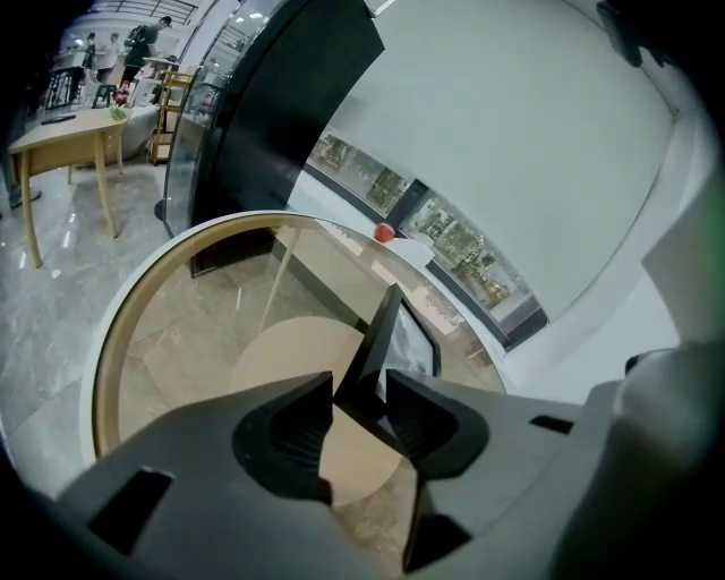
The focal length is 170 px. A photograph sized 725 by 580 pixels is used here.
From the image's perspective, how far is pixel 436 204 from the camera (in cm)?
79.6

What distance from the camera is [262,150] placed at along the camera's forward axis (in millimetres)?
389

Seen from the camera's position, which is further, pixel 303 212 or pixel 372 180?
pixel 372 180

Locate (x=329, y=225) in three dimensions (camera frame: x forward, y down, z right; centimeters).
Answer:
(34.7, -13.6, -7.0)

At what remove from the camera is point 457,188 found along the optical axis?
22.47 inches

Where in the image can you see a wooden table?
(68, 131)

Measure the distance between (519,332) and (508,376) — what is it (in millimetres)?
323

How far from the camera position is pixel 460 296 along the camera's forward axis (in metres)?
0.806

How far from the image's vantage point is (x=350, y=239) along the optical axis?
0.397 m

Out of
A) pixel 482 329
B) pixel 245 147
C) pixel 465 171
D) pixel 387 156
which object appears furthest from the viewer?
pixel 482 329

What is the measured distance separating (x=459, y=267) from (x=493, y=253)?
7.86 inches

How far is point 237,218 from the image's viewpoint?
0.184 meters

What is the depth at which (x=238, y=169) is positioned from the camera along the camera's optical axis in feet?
1.238

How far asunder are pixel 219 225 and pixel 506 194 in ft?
2.829

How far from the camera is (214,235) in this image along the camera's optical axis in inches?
6.19

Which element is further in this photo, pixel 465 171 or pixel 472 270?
pixel 472 270

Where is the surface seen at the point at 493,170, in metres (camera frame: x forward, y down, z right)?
(0.487, -0.466, 0.511)

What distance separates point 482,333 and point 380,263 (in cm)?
63.1
